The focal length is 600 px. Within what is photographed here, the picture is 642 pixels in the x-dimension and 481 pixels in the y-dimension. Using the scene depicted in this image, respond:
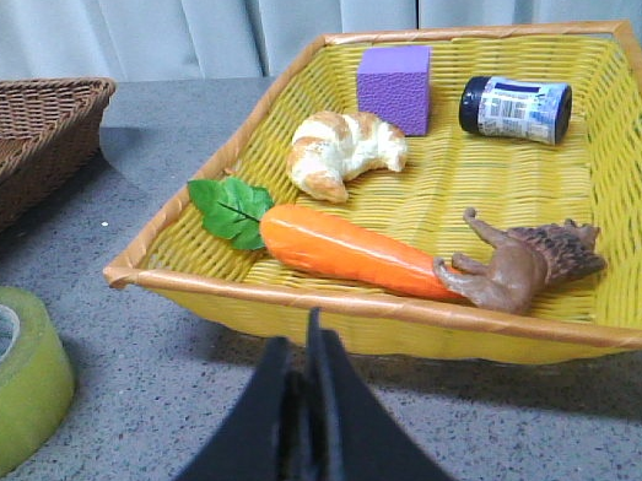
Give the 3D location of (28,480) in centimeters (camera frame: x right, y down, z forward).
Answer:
(-14.8, 12.1, 30.7)

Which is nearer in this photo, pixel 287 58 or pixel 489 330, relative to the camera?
pixel 489 330

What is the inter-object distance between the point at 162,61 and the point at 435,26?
350 mm

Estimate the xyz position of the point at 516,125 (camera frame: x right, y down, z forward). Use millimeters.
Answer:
(154, -91, 485)

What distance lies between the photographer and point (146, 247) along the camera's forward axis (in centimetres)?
34.2

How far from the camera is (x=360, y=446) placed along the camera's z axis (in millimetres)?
77

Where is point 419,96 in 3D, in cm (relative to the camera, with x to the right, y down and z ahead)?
(8.3, -12.2, 51.2)

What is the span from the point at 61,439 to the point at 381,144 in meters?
0.304

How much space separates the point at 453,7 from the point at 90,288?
0.482 metres

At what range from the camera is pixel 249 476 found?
70 millimetres

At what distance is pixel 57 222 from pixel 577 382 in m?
0.414

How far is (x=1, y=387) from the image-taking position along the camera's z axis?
29.6 centimetres

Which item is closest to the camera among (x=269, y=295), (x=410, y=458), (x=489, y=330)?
(x=410, y=458)

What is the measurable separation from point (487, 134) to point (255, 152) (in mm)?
194

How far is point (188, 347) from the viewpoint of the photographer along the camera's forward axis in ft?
1.211

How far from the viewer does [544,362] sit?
0.303 metres

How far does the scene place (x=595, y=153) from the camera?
1.519ft

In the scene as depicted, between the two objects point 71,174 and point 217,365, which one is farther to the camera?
point 71,174

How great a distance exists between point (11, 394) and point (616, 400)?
0.976 ft

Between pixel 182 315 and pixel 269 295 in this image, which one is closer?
pixel 269 295

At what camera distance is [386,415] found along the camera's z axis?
85mm

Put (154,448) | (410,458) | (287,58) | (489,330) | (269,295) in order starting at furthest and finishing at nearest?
1. (287,58)
2. (154,448)
3. (269,295)
4. (489,330)
5. (410,458)

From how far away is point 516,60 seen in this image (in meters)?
0.554
